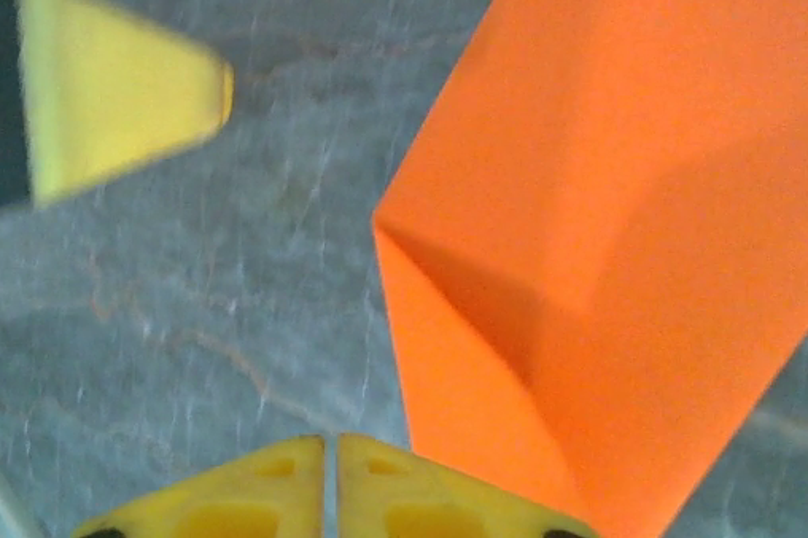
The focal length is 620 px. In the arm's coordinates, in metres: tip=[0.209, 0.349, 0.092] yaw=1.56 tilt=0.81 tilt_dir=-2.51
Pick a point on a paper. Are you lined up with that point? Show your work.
Paper: pixel (627, 253)
Spot straight below the gripper: (491, 411)
Gap right in the picture: about 0.035 m
Gap up in the picture: about 0.038 m
Picture right, in the arm's axes = (cos(yaw), sin(yaw)) = (cos(1.56), sin(1.56)) = (0.011, 1.000)
Picture up, in the arm's axes = (-sin(yaw), cos(yaw)) = (-1.000, 0.011)
Move = gap right * picture right + gap up * picture up = 0.035 * (0.011, 1.000) + 0.038 * (-1.000, 0.011) = (-0.038, 0.035) m
Target = tip + move = (0.209, 0.349) + (-0.038, 0.035) = (0.171, 0.384) m
Length of the move = sqrt((-0.038)^2 + 0.035^2) = 0.052 m
Lined up (within 0.02 m)? 0.052 >= 0.02, so no
